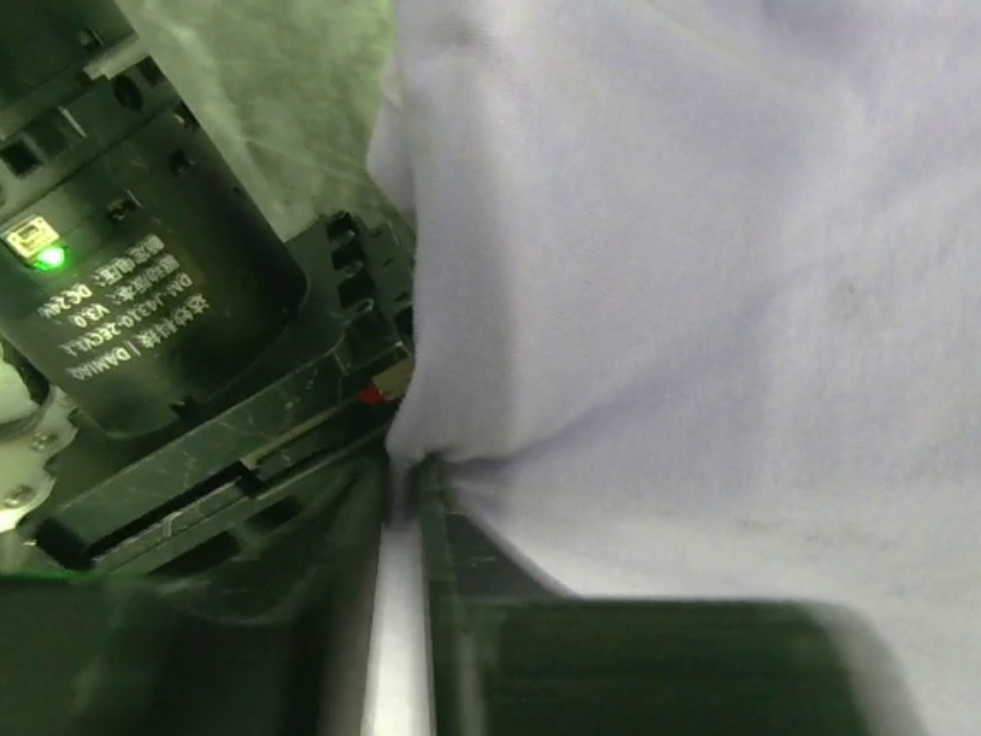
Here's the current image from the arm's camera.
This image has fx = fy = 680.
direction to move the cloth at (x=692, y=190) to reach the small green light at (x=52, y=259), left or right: left
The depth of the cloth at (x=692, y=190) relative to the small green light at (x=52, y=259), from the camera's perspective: farther.
